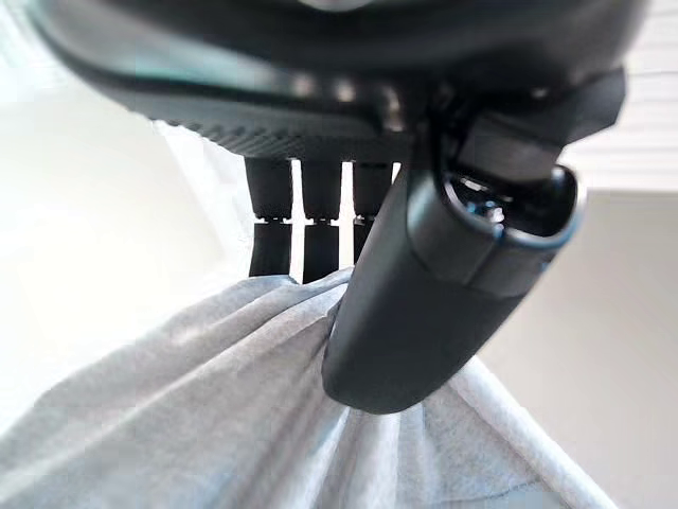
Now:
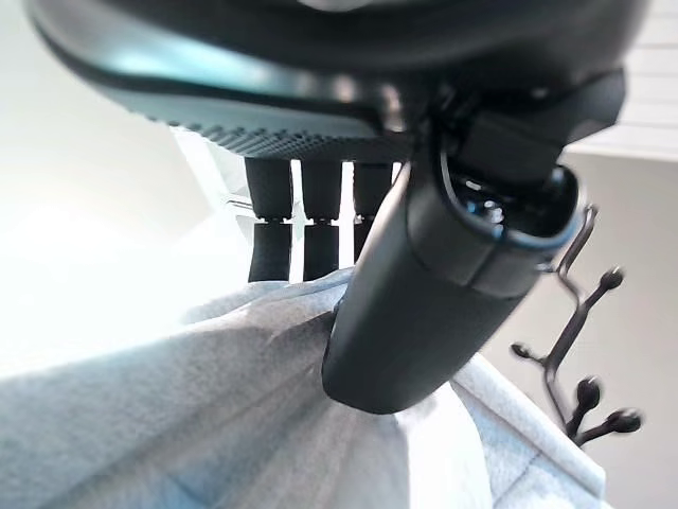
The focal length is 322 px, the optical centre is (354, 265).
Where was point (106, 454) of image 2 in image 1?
out of view
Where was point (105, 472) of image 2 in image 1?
out of view
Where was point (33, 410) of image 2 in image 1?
out of view
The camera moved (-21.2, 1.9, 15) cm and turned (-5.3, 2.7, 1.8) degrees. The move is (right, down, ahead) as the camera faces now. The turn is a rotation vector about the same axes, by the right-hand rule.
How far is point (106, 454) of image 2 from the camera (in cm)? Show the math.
Match in image 1: out of view, so can't triangulate
Estimated depth: about 6.9 cm
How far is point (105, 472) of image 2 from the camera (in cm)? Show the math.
Match in image 1: out of view, so can't triangulate
Estimated depth: about 6.8 cm
